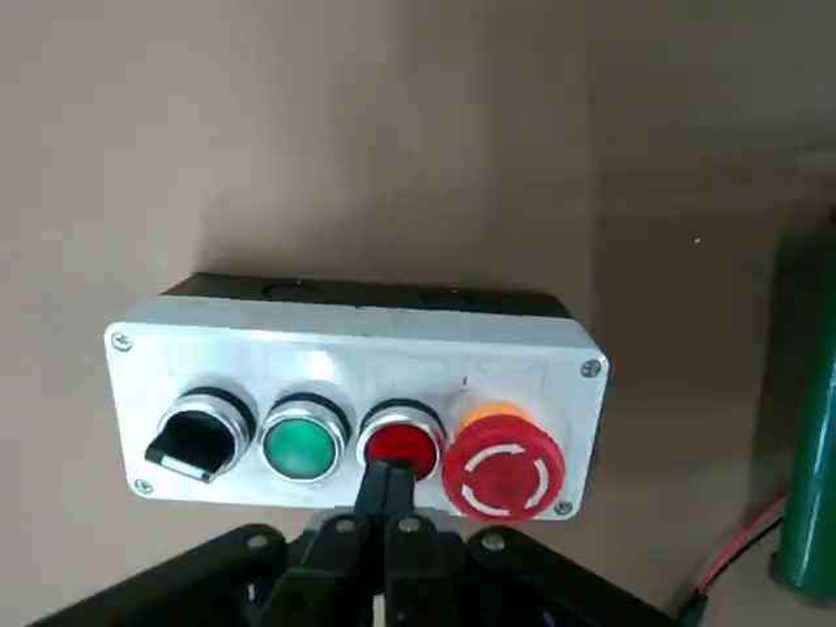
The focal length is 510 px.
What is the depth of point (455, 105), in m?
0.204
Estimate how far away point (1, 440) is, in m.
0.256
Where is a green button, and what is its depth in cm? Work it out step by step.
Pixel: (301, 450)
Edge pixels: (264, 450), (335, 450)
Size in pixels = 335 - 264 = 71 px
Real size: about 2.3 cm
Distance = focal length * real size / size in pixels = 510 * 2.3 / 71 = 16.5 cm
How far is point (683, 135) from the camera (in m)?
0.207
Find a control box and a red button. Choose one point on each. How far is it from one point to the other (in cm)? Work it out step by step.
Control box: pixel (259, 388), depth: about 17.1 cm
Red button: pixel (503, 470), depth: about 15.6 cm
Gap in the image plane: about 8.3 cm
Depth gap = 17.1 - 15.6 = 1.5 cm
Distance = sqrt(gap in the image plane^2 + depth gap^2) = sqrt(8.3^2 + 1.5^2) = 8.4 cm
